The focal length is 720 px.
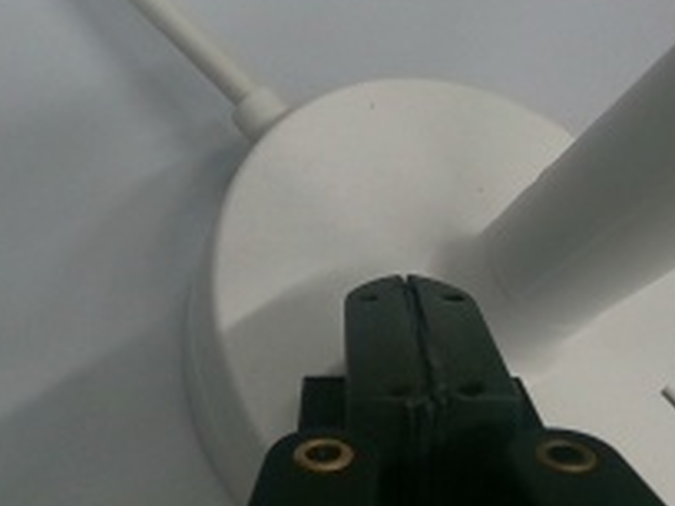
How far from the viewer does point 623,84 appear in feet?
0.74

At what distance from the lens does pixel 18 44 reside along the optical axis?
0.499 feet

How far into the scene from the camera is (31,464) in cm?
11.5

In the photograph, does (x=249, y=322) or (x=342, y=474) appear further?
(x=249, y=322)

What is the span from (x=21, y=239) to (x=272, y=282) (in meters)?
0.05

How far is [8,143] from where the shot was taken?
0.461 feet

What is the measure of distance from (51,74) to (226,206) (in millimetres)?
62

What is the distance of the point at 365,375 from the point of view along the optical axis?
79mm

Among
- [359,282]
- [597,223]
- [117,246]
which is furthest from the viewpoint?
[117,246]

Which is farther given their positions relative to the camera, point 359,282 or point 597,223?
point 359,282

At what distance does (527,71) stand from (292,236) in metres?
0.12

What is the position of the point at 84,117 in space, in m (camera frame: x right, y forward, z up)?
(-0.052, 0.149, 0.028)

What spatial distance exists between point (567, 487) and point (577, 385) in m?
0.06

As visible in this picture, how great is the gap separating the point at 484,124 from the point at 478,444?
0.285ft

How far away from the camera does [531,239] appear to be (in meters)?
0.09

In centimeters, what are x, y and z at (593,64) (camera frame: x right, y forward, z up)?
(7.9, 22.5, 5.8)

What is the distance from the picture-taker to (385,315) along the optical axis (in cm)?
9.0

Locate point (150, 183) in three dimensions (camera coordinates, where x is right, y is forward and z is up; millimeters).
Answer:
(-38, 148, 14)

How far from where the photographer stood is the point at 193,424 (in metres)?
0.13

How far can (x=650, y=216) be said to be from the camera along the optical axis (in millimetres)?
88

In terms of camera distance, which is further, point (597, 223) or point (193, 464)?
point (193, 464)

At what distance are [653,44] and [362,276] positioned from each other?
175 millimetres

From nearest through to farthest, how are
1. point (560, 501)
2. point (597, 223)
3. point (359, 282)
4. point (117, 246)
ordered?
point (560, 501), point (597, 223), point (359, 282), point (117, 246)
